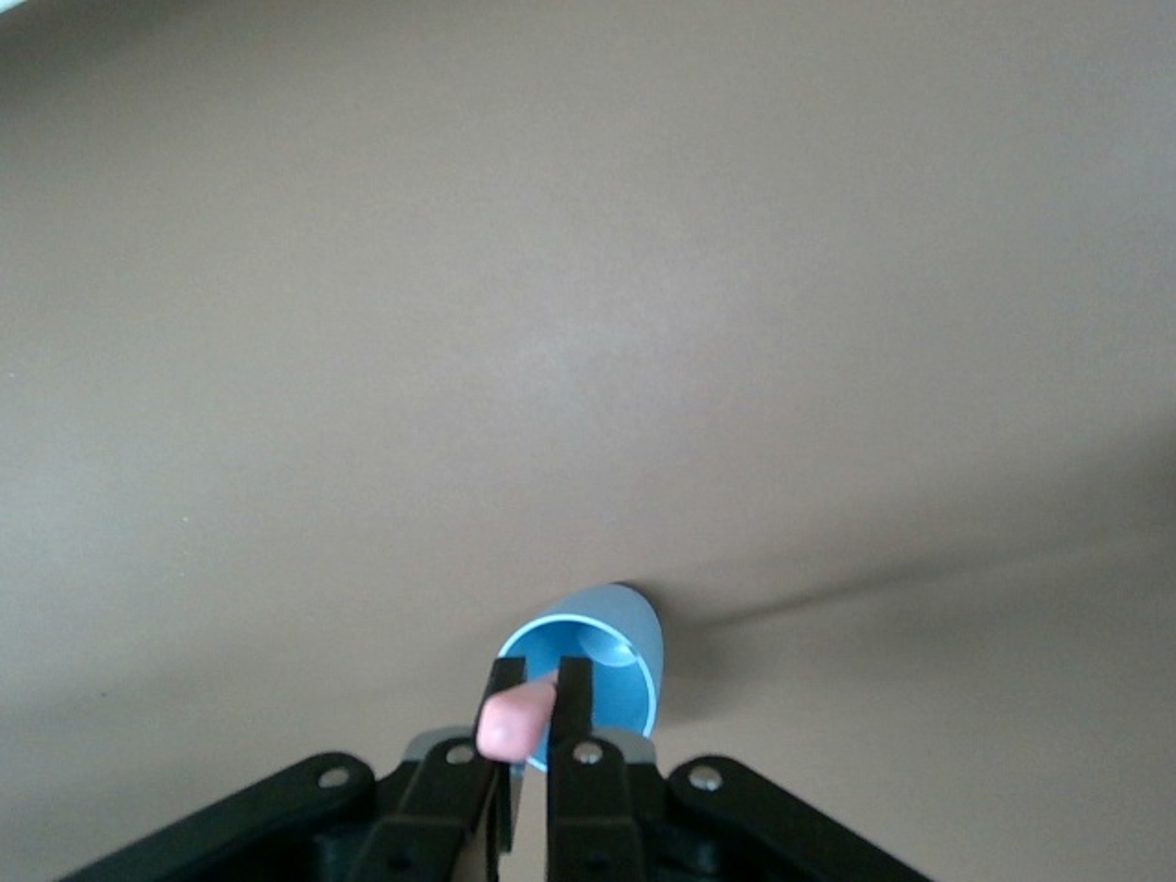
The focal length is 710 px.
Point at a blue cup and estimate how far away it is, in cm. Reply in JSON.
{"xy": [607, 623], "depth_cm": 31.7}
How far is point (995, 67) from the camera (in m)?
0.36
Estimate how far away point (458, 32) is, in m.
0.42
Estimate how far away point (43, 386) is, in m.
0.51
